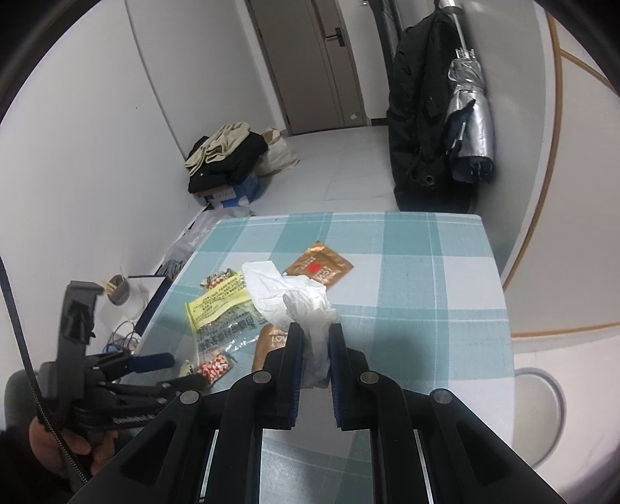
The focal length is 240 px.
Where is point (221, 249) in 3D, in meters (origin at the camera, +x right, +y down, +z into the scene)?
(-0.125, -0.020, 0.309)

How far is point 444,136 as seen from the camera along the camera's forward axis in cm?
28.0

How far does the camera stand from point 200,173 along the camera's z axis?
1037 mm

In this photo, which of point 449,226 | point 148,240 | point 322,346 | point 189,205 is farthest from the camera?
point 189,205

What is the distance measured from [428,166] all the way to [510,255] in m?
0.185

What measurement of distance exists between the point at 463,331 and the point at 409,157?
294 mm

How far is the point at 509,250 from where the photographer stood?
25.1 cm

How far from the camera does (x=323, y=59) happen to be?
1.383 m

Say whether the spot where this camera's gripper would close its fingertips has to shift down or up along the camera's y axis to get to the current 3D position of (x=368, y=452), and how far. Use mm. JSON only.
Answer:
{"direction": "down", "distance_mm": 104}

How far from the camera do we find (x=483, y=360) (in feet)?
0.504

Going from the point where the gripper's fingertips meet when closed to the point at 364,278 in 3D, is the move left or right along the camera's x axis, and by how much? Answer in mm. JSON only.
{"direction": "right", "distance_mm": 50}

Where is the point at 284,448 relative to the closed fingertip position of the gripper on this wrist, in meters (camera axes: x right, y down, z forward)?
(-0.025, 0.109, 0.020)

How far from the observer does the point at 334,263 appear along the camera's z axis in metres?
0.257

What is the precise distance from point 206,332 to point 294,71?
2.068 metres

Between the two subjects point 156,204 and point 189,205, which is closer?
point 156,204

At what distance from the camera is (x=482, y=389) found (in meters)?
0.140

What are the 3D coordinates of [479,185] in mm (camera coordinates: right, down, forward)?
(274, -131, 315)

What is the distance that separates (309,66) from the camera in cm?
144.8

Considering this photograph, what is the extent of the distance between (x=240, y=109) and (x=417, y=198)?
1757 mm

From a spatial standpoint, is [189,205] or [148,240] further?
[189,205]

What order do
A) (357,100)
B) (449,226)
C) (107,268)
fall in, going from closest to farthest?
(449,226)
(107,268)
(357,100)

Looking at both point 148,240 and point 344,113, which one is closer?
point 148,240

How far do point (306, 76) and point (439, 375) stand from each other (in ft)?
6.964

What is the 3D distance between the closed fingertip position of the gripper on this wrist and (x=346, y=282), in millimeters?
116

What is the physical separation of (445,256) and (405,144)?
0.216m

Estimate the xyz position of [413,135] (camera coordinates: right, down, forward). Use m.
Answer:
(0.156, -0.203, 0.316)

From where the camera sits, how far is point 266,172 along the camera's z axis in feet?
4.497
